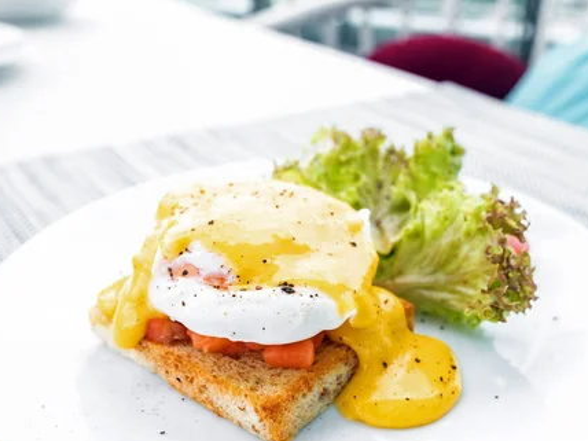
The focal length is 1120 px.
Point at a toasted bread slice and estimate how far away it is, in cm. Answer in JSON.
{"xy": [247, 382], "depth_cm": 37.9}
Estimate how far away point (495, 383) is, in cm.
39.0
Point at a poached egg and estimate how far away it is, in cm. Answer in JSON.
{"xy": [285, 291], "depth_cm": 37.9}
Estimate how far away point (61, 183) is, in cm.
53.5
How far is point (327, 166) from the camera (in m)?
0.490
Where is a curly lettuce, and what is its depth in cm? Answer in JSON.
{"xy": [427, 224], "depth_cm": 44.6}
